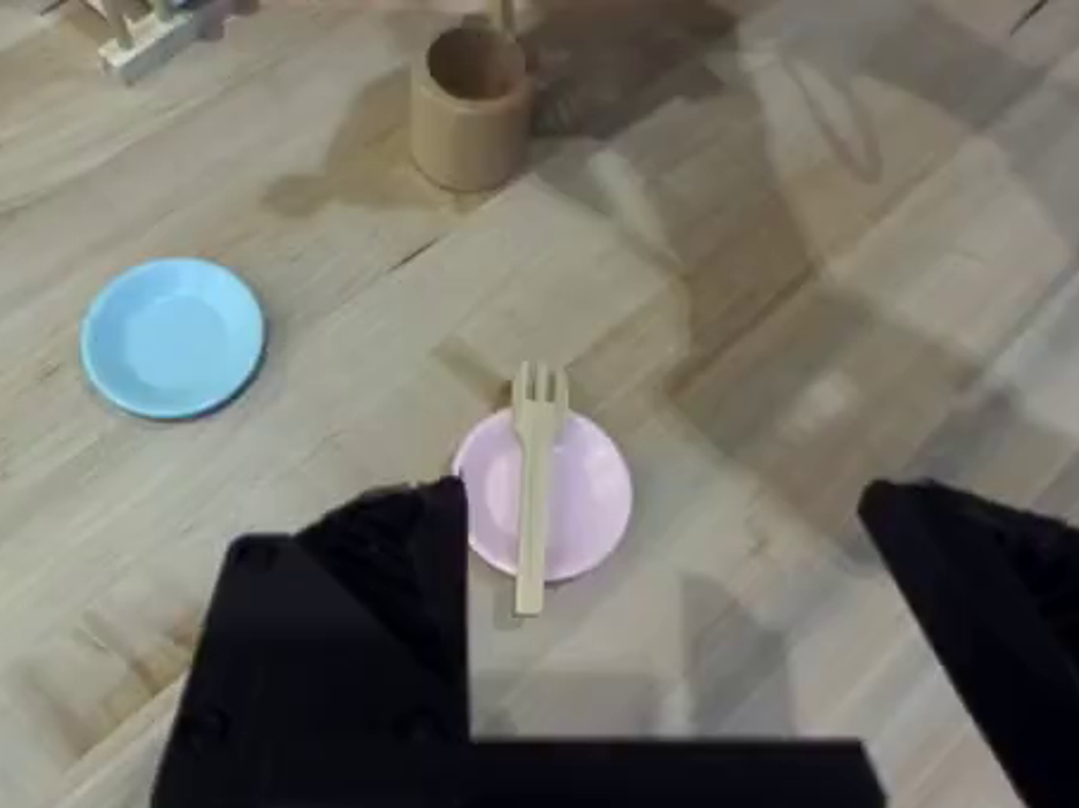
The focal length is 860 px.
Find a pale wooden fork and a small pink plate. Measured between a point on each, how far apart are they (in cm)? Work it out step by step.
Pale wooden fork: pixel (533, 483), depth ≈ 37.5 cm
Small pink plate: pixel (578, 497), depth ≈ 37.9 cm
Offset in the image plane ≈ 2.1 cm
Depth offset = 37.9 - 37.5 = 0.4 cm
Straight-line distance = sqrt(offset in the image plane^2 + depth offset^2) = sqrt(2.1^2 + 0.4^2) = 2.1 cm
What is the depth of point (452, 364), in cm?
40.3
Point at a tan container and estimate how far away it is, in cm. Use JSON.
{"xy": [471, 108], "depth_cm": 38.5}
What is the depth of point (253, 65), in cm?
45.6
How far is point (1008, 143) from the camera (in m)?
0.474
